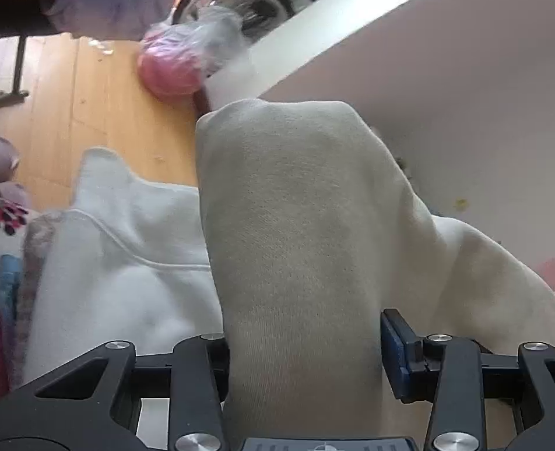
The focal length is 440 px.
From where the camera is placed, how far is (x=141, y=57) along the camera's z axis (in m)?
1.44

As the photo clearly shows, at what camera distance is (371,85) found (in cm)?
157.2

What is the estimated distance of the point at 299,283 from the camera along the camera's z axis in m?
0.12

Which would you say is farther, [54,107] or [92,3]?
[54,107]

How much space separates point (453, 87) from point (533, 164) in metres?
0.47

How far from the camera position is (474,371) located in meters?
0.08

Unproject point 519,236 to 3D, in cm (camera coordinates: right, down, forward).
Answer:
(96.9, 4.7, 156.6)

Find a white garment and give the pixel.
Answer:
(122, 264)

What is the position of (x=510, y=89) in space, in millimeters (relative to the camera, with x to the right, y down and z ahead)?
(1030, -614, 1687)

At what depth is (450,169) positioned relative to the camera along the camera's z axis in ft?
5.88

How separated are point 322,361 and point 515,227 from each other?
5.742 ft

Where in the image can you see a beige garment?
(303, 241)

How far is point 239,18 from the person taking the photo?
62.04 inches

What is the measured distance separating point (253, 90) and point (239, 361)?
152.2 cm

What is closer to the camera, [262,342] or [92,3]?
[262,342]

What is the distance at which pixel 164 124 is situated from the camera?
1442 millimetres

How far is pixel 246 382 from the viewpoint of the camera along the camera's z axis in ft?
0.36

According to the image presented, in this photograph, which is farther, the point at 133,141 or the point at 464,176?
the point at 464,176

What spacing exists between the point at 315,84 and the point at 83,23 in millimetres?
1020
